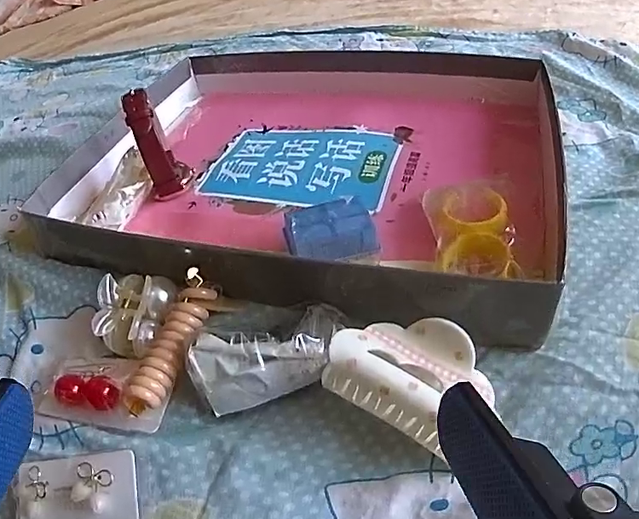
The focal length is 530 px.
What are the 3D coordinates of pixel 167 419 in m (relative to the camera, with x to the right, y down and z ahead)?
(-0.067, 0.073, 0.222)

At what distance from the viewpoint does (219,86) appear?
0.44 meters

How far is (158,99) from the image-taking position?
0.40m

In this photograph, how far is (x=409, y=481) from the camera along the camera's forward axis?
0.629 feet

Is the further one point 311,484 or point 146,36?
point 146,36

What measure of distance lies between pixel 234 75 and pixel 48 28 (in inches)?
24.77

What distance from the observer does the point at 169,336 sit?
22.9 centimetres

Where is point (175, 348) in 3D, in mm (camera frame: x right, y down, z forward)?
(-64, 40, 227)

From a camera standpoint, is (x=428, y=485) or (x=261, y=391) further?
(x=261, y=391)

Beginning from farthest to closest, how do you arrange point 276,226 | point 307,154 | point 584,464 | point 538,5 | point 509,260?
point 538,5, point 307,154, point 276,226, point 509,260, point 584,464

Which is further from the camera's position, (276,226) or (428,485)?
(276,226)

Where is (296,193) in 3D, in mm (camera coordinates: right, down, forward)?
(-13, -40, 315)

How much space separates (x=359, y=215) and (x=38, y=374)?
18.8cm

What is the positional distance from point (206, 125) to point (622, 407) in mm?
346

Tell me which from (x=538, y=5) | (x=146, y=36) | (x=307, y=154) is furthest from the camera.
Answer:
(x=146, y=36)

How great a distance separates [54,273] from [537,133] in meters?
0.33

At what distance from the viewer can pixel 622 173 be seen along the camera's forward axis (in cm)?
28.8

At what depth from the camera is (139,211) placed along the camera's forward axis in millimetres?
324

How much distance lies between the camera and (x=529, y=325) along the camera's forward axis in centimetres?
21.0

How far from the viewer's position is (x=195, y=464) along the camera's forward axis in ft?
0.67

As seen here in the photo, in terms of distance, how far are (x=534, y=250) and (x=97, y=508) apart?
0.24m

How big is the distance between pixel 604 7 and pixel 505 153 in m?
0.39

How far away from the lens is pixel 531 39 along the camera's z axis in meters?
0.45
